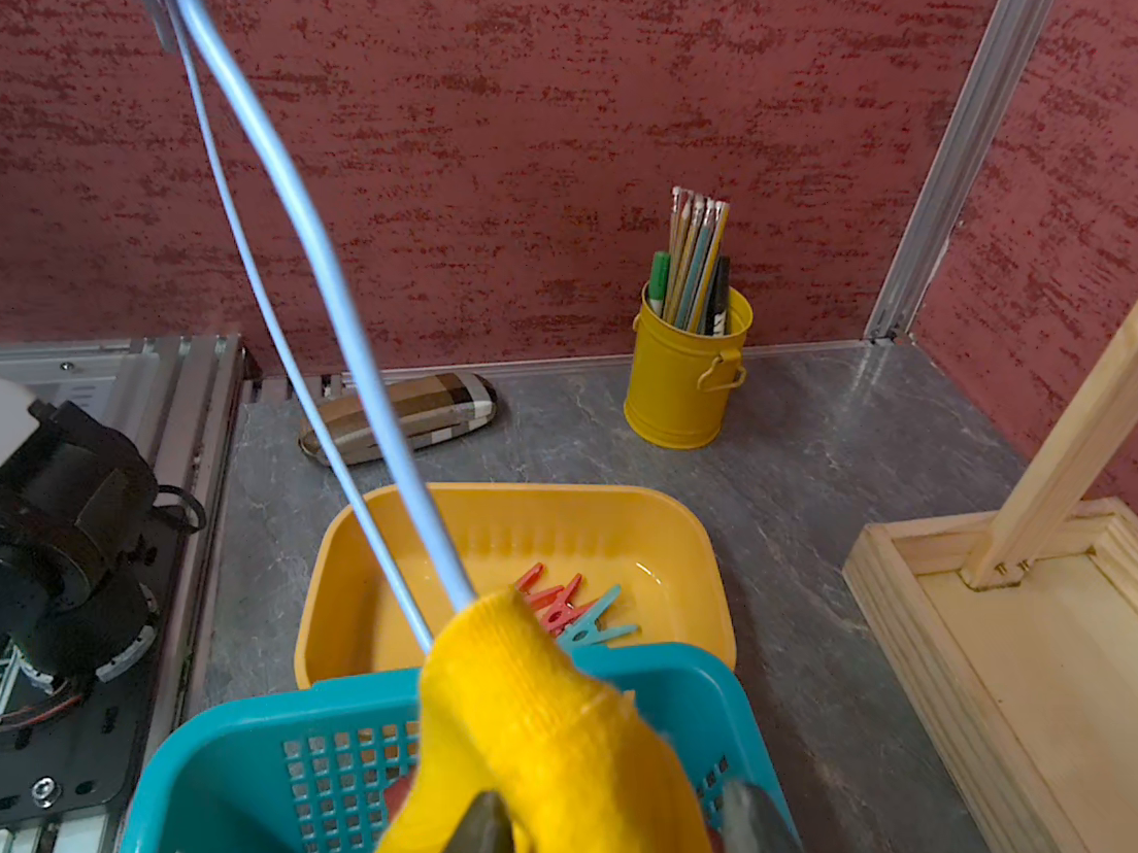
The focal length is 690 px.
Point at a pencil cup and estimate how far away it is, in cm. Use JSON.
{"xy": [687, 372], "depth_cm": 57.2}
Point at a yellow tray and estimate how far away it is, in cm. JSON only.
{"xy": [617, 536], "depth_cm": 50.3}
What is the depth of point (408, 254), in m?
0.651
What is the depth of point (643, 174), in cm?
66.3
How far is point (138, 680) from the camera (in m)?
0.405
